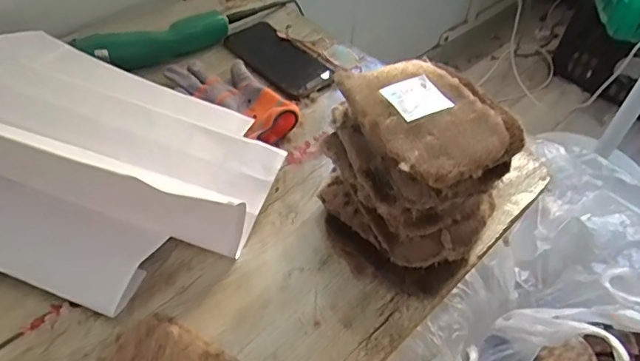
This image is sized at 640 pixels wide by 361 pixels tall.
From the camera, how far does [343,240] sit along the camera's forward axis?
1.557 ft

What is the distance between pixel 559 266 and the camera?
83.3 centimetres

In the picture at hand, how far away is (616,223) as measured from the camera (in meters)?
0.824

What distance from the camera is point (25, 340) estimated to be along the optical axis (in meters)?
0.405

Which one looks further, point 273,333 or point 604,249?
point 604,249

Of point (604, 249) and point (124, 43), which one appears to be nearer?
point (124, 43)

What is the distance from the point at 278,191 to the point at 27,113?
26.9cm

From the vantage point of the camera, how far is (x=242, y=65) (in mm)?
648

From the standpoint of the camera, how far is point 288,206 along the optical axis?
0.518 metres

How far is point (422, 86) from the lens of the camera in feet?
1.330

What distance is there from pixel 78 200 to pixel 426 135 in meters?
0.326

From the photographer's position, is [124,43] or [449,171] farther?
[124,43]

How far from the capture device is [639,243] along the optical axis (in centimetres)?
78.7

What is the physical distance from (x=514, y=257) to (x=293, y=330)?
0.547 m

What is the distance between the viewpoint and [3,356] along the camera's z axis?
394mm

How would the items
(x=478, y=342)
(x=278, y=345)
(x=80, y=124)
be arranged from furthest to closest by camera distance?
(x=478, y=342) > (x=80, y=124) > (x=278, y=345)

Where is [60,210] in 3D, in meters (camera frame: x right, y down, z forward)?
(-0.242, 0.028, 0.467)

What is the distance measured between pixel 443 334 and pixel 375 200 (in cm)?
42.3

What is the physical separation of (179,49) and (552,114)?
1.165m

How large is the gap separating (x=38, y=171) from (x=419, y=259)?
0.367m

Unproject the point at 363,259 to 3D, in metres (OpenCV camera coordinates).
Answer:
(0.041, 0.073, 0.463)

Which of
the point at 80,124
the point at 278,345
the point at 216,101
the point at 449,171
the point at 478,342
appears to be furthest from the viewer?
the point at 478,342

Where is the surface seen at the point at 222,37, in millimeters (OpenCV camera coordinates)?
(-137, -201, 703)
